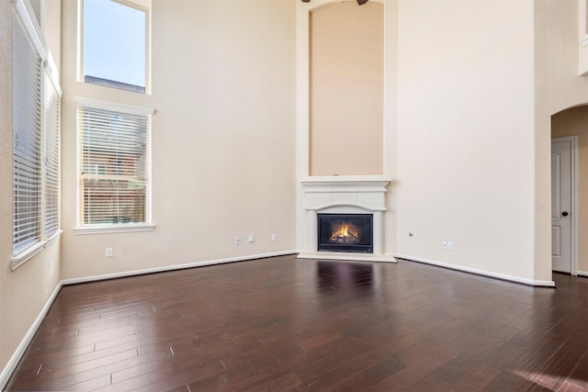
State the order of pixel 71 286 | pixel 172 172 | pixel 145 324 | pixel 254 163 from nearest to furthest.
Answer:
pixel 145 324 < pixel 71 286 < pixel 172 172 < pixel 254 163

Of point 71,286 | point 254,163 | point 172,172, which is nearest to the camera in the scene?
point 71,286

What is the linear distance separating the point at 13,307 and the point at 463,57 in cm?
568

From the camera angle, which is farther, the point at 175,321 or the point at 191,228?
the point at 191,228

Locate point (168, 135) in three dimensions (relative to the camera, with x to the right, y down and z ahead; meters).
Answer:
(-1.87, -0.90, 4.07)

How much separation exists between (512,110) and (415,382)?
363cm

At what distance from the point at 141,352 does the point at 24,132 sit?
1.87 meters

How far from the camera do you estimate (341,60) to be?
5.27 meters

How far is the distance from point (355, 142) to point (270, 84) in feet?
6.26

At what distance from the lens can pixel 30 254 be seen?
6.79 ft

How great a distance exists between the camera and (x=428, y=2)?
4520mm

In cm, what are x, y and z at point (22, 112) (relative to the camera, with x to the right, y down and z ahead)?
(-202, -62, 203)

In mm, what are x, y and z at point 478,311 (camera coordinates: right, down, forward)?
(1771, 1113, 2631)

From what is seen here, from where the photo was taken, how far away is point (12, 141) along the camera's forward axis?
70.9 inches

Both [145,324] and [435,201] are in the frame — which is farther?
[435,201]

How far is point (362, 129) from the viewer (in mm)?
5176

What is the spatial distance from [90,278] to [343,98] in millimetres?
4934

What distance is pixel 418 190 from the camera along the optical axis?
4.67m

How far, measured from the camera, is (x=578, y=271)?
386 centimetres

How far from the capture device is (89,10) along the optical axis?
363 cm

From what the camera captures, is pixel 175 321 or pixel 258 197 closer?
pixel 175 321

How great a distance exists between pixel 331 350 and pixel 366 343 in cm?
29

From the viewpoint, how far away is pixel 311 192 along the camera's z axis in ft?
17.1
